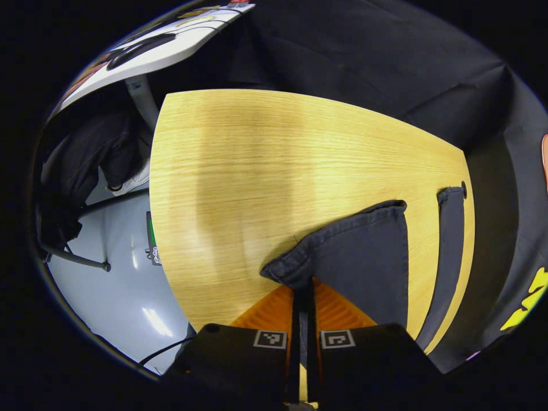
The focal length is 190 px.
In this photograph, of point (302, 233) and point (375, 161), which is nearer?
point (302, 233)

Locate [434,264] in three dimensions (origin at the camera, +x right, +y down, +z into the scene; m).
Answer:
(0.278, 0.119, 0.215)

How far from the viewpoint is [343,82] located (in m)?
0.488

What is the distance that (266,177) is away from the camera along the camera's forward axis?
14.2cm

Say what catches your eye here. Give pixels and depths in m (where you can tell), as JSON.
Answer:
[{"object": "grey floor", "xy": [113, 285]}, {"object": "white desk", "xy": [180, 49]}, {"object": "wooden table", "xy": [262, 171], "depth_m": 0.141}]

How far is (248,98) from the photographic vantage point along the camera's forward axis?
0.141 metres

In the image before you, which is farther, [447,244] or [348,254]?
[447,244]

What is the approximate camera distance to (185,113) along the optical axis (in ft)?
0.405

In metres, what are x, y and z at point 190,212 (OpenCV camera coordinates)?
(-0.061, 0.005, 0.122)

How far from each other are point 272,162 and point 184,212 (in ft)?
0.265

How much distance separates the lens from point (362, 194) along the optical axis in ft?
0.554

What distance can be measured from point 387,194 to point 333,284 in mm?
131

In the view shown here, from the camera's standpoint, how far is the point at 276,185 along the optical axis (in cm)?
14.3

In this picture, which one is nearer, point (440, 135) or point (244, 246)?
point (244, 246)

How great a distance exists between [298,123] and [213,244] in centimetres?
13.7

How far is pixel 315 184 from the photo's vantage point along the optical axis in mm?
154

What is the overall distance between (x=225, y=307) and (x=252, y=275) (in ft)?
0.131

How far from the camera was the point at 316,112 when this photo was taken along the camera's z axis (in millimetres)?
161
